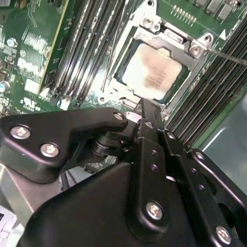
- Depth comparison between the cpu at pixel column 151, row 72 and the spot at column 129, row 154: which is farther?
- the cpu at pixel column 151, row 72
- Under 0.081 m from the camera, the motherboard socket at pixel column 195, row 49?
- no
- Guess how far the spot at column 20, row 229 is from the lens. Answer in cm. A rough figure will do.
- 19 cm
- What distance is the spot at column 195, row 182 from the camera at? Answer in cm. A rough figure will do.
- 9 cm
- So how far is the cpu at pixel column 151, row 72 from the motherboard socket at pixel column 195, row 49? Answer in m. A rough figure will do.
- 0.04 m
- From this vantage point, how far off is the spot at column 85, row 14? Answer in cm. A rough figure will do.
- 17 cm
